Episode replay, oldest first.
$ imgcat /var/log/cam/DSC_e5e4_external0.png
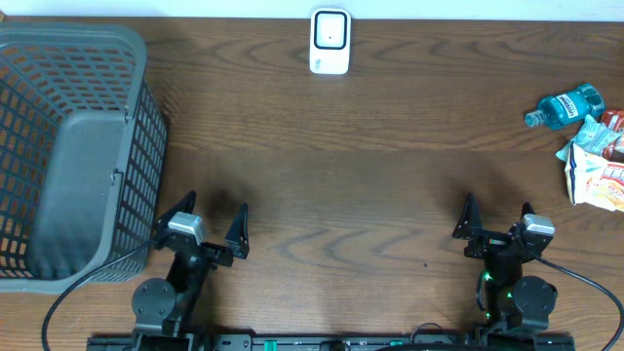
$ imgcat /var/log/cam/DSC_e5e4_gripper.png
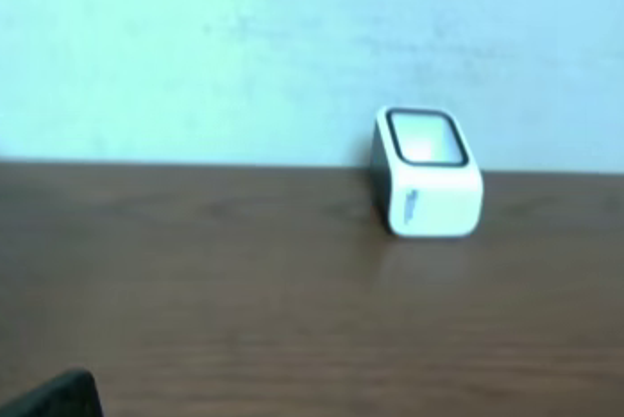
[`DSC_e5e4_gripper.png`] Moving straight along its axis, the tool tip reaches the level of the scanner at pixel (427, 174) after 0.40 m.
